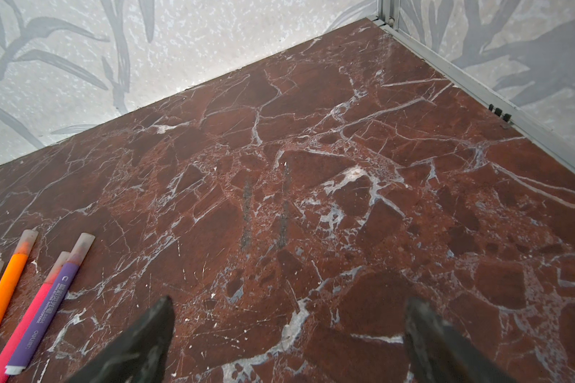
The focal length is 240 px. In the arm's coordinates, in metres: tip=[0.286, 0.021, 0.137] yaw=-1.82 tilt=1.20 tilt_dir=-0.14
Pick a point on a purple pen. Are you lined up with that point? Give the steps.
Purple pen: at (33, 335)
Going straight down, the gripper lands at: (329, 351)
Offset right in the picture ≈ -0.298 m
Offset up in the picture ≈ 0.021 m
Picture right, in the arm's axes = (cos(yaw), sin(yaw)) = (cos(-1.82), sin(-1.82)) = (-0.247, -0.969)
Picture up, in the arm's axes = (-sin(yaw), cos(yaw)) = (0.969, -0.247)
Move = offset right × picture right + offset up × picture up = -0.298 × (-0.247, -0.969) + 0.021 × (0.969, -0.247) = (0.094, 0.284) m
New position = tip + move = (0.286, 0.021) + (0.094, 0.284) = (0.380, 0.305) m
Distance to move = √(0.094² + 0.284²) = 0.299 m
Lined up (within 0.02 m)? 0.299 ≥ 0.02, so no
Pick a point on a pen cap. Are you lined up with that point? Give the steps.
Pen cap: at (86, 237)
Going straight down, the gripper lands at: (329, 351)
Offset right in the picture ≈ -0.294 m
Offset up in the picture ≈ 0.120 m
Picture right, in the arm's axes = (cos(yaw), sin(yaw)) = (cos(-1.82), sin(-1.82)) = (-0.247, -0.969)
Picture up, in the arm's axes = (-sin(yaw), cos(yaw)) = (0.969, -0.247)
Move = offset right × picture right + offset up × picture up = -0.294 × (-0.247, -0.969) + 0.120 × (0.969, -0.247) = (0.189, 0.255) m
New position = tip + move = (0.286, 0.021) + (0.189, 0.255) = (0.475, 0.276) m
Distance to move = √(0.189² + 0.255²) = 0.317 m
Lined up (within 0.02 m)? 0.317 ≥ 0.02, so no
